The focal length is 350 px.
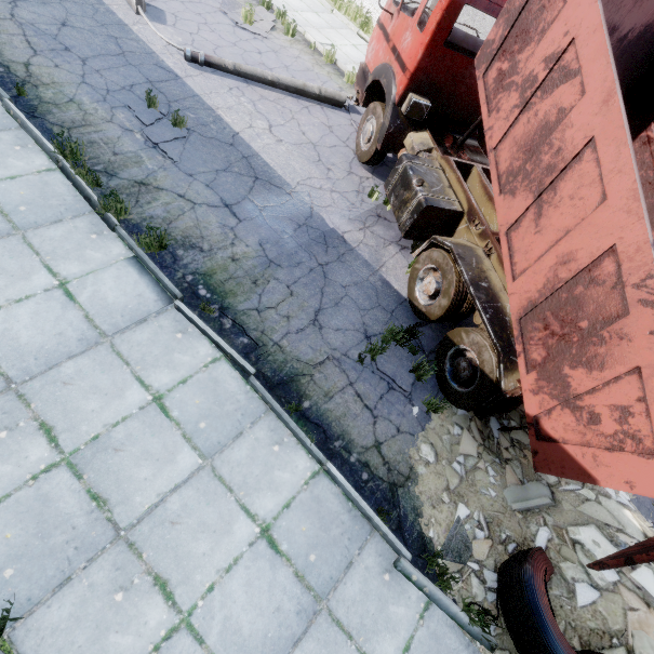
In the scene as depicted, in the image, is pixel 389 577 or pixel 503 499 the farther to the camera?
pixel 503 499

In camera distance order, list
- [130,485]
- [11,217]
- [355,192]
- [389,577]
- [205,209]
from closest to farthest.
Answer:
[130,485] < [389,577] < [11,217] < [205,209] < [355,192]

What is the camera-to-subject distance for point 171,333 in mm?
4712

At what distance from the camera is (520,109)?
164 inches

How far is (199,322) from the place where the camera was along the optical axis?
4.77m

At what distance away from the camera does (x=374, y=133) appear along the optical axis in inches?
304

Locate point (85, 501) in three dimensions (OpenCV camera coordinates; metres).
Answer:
(-2.44, 1.76, 3.52)

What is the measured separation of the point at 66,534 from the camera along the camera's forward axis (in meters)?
3.35

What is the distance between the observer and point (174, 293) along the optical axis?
16.0 ft

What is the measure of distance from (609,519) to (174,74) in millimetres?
11491

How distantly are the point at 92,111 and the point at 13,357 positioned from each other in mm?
4871

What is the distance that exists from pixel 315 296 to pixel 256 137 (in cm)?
421

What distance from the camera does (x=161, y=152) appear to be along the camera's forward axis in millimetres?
6370

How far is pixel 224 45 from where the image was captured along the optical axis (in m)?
9.12

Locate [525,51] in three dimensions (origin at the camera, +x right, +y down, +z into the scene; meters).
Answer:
(2.40, -3.32, 4.15)

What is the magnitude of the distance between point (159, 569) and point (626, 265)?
534 centimetres

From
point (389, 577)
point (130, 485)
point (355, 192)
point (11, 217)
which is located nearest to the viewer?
point (130, 485)

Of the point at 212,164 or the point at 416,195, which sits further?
the point at 212,164

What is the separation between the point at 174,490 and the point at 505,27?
6877 mm

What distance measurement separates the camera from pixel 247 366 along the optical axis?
4.69 meters

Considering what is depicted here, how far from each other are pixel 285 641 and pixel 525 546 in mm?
3200

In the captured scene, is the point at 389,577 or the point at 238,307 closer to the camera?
the point at 389,577

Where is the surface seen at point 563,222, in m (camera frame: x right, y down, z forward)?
(2.56, -1.13, 3.71)
